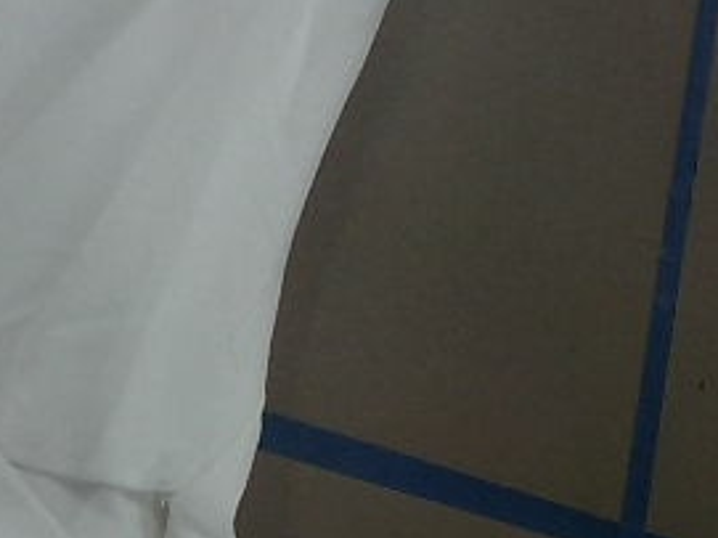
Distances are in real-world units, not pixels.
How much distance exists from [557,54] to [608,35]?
0.02 m

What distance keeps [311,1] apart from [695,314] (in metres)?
0.16

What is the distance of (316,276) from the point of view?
32.5cm

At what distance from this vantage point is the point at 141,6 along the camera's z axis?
1.016 feet

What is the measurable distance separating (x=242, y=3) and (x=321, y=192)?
0.05 m

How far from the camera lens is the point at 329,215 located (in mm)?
331

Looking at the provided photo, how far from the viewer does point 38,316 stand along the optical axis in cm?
28.0

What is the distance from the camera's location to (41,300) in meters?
0.28

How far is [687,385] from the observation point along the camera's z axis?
0.39 m

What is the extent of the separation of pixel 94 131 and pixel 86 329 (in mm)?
48

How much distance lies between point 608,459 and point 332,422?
0.10 m

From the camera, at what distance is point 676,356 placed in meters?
0.39

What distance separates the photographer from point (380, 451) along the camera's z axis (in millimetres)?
323

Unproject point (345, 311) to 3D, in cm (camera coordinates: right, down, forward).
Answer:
(-0.3, 1.1, 32.7)

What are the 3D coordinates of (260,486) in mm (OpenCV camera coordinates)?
(-24, 54, 304)

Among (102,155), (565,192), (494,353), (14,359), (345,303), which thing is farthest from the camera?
(565,192)

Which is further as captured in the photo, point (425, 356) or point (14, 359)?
point (425, 356)

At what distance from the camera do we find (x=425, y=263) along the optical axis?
344 mm

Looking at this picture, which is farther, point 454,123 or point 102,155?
point 454,123

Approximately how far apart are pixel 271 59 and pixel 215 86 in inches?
0.71

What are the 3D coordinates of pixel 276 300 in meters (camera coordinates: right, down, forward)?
(-0.020, 0.008, 0.310)

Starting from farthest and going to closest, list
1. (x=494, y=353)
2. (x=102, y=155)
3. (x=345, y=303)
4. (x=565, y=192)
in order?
(x=565, y=192) > (x=494, y=353) > (x=345, y=303) > (x=102, y=155)
